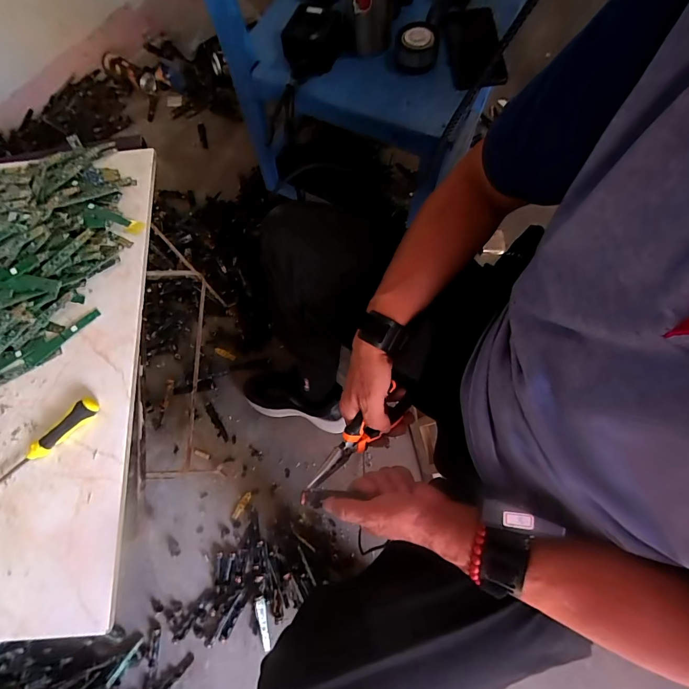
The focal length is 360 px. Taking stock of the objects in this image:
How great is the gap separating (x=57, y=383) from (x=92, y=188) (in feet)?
0.87

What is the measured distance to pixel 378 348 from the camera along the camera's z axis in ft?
1.33

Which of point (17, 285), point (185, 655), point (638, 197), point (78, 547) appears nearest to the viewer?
point (638, 197)

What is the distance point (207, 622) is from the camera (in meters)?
0.71

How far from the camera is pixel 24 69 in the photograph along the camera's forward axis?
0.89m

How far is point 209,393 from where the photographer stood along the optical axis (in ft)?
2.80

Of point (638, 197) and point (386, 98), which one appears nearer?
point (638, 197)

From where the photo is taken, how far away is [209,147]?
38.56 inches

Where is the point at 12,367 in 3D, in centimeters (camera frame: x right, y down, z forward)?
(-39.2, 2.7, 42.9)

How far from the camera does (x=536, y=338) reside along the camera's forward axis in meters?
0.32

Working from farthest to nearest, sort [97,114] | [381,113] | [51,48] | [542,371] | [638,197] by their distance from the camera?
[97,114] > [51,48] > [381,113] > [542,371] > [638,197]

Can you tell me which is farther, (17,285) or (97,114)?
(97,114)

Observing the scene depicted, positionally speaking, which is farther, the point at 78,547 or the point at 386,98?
the point at 386,98

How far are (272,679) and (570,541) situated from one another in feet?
0.94

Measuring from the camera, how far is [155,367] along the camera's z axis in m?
0.87

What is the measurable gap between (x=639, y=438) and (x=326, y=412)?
559mm

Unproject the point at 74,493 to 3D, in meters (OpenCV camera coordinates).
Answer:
(-0.288, 0.159, 0.387)

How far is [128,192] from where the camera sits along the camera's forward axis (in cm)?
49.8

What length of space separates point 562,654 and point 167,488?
737 mm

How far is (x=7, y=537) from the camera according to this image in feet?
1.23

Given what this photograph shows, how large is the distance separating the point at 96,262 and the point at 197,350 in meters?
0.44

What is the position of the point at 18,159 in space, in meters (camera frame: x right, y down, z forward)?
(-0.468, -0.266, 0.522)

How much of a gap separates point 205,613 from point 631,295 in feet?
2.86
